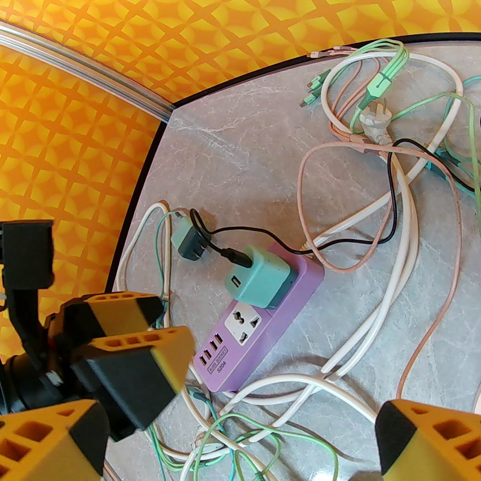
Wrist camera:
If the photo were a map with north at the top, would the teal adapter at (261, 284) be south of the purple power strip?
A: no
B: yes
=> A
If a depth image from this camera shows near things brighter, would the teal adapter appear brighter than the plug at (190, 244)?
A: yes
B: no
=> A
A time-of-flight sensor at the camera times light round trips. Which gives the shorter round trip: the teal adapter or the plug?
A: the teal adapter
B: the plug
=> A
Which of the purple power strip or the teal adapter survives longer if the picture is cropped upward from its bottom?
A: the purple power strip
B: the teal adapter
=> B
